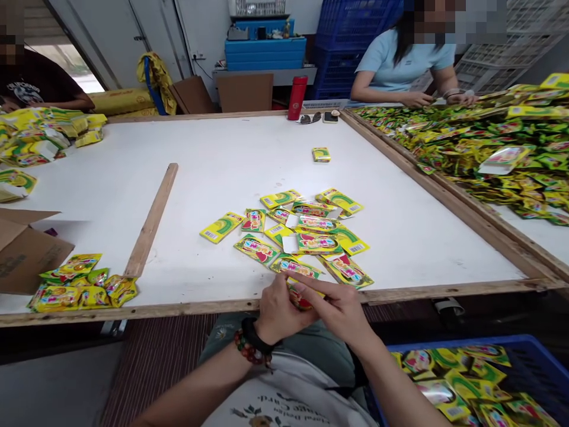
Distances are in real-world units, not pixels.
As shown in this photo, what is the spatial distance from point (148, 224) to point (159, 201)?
105 millimetres

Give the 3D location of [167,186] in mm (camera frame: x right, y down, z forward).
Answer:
(-368, -114, 525)

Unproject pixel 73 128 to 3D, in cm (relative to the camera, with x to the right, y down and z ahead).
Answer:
(-82.2, -44.4, 58.3)

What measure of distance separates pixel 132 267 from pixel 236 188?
390 mm

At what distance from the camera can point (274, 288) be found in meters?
0.28

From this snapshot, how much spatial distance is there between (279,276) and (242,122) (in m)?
1.00

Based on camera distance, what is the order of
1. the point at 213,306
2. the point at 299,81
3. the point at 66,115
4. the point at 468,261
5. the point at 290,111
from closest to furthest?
the point at 213,306 → the point at 468,261 → the point at 66,115 → the point at 299,81 → the point at 290,111

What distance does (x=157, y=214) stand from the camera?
0.45 meters

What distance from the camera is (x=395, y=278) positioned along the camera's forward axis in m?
0.45

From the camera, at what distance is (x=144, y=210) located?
1.468ft

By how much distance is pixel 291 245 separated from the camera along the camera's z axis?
0.41 meters

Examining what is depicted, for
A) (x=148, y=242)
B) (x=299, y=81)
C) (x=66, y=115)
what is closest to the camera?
(x=148, y=242)

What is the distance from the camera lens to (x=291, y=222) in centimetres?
47.2

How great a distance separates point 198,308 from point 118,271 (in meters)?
0.22

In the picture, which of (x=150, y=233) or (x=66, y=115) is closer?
(x=150, y=233)

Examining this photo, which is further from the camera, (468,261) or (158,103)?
(158,103)

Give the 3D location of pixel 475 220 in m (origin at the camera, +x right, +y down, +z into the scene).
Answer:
(0.479, 0.025, 0.577)

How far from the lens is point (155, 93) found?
1.47 metres

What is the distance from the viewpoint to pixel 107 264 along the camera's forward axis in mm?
359

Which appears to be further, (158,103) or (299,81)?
(158,103)

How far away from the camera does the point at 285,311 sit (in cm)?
27.3

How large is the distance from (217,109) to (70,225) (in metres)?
2.52

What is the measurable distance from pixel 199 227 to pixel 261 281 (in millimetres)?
234
